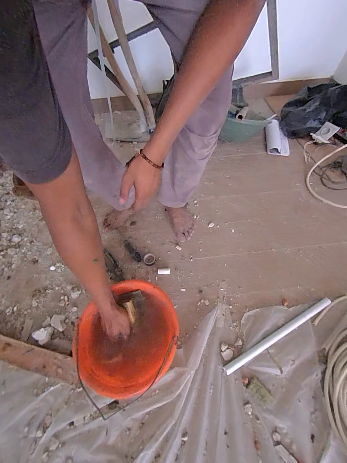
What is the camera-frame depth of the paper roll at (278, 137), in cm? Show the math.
Edges: (274, 118), (278, 155)
Physical size across the line of sight ≈ 21.5 cm
Apparent size = √((278 - 274)² + (155 - 118)²) = 37 px
Focal length ≈ 190 px
Distance from the camera = focal length · physical size / apparent size = 190 · 21.5 / 37 = 110.4 cm
